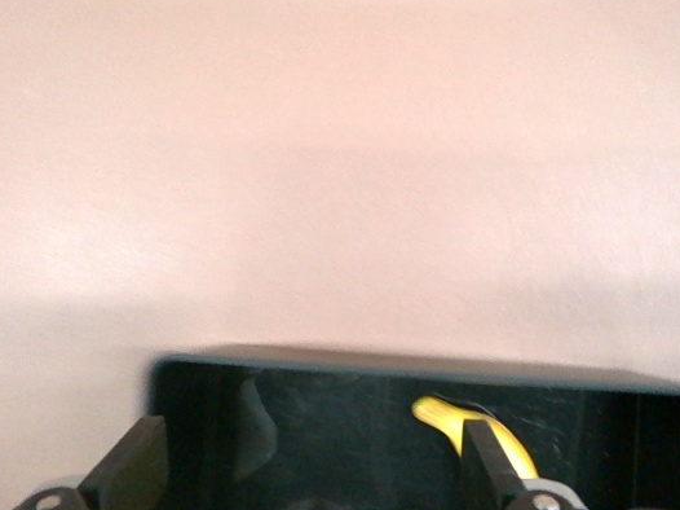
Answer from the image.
1. Question for the scene: gripper goes 5 inches ahead in its facing direction — is the box at pixel (382,363) still beyond it?
yes
